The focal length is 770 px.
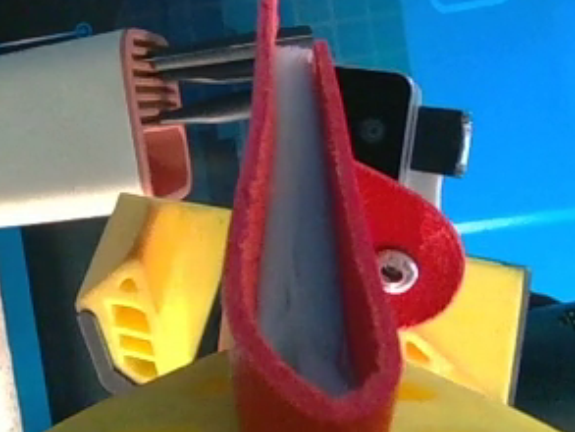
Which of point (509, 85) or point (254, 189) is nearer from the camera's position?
point (254, 189)

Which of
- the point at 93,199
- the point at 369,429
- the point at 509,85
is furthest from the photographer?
the point at 509,85

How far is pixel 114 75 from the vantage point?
516 millimetres

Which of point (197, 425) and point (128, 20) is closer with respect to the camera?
point (197, 425)

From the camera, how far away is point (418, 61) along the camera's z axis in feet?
2.364

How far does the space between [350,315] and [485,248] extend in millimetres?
697

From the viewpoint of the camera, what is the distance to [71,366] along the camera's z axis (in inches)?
31.78

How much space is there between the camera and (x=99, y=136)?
52.6 centimetres

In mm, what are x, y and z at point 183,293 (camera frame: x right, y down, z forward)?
(-27, 20, 205)

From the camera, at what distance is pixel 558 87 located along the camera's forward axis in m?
0.708

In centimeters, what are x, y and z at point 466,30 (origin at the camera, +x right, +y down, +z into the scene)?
(17.0, -17.7, 71.0)

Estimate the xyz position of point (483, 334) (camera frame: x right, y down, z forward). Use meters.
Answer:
(0.042, 0.025, 0.168)

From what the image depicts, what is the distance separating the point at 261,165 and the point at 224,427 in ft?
0.084

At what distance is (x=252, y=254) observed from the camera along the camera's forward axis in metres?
0.071

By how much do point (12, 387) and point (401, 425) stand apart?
2.349ft

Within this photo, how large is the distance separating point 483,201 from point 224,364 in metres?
0.675

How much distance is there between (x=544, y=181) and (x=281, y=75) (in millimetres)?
670

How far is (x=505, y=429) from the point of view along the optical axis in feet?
0.242

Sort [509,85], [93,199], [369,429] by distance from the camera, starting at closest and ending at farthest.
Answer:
[369,429] → [93,199] → [509,85]

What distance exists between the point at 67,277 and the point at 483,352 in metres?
0.681

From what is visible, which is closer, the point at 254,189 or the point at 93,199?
the point at 254,189

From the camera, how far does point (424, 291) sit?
0.133 meters

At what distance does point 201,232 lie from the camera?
0.684 ft
